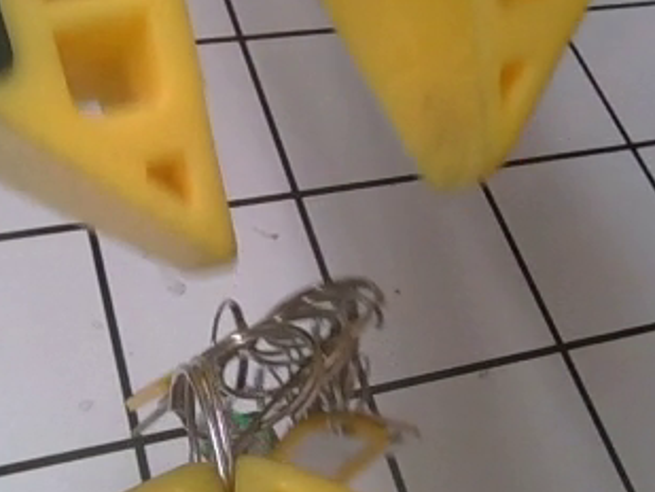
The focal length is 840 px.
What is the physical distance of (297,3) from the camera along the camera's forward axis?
469mm

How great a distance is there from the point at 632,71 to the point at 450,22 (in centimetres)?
44.0

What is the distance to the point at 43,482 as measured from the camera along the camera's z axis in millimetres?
309

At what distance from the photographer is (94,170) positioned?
0.088 metres

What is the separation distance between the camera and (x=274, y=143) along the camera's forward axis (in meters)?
0.417

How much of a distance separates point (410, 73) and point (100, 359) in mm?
249

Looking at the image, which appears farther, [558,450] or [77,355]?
[558,450]

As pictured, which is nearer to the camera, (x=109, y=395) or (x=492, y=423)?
(x=109, y=395)

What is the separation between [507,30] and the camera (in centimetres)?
11.1

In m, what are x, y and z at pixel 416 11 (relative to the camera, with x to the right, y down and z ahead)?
(0.012, -0.033, 0.119)

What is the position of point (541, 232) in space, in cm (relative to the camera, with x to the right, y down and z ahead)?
(10.5, -0.8, 43.7)

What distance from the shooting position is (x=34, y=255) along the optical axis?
35.1 cm

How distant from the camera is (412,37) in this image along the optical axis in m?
0.121

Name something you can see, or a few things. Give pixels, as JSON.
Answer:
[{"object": "keyring", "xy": [227, 414]}]

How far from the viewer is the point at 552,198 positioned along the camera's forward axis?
45.0cm

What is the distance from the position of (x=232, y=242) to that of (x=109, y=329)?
261mm

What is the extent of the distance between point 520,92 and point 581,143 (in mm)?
380

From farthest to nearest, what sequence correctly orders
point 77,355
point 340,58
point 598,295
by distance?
point 340,58
point 598,295
point 77,355
